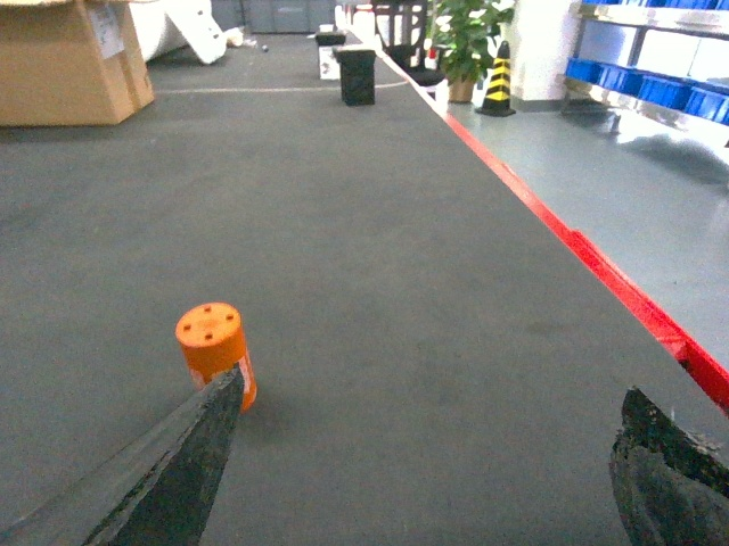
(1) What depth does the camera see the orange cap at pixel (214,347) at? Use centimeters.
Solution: 31.3 centimeters
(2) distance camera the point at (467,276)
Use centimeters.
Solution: 52.9 centimeters
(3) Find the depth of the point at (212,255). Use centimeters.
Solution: 56.6 centimeters
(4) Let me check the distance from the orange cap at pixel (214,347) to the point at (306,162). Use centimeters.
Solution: 61.1 centimeters
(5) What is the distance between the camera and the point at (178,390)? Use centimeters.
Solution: 37.9 centimeters
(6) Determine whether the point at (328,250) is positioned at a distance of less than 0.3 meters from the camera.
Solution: Nope
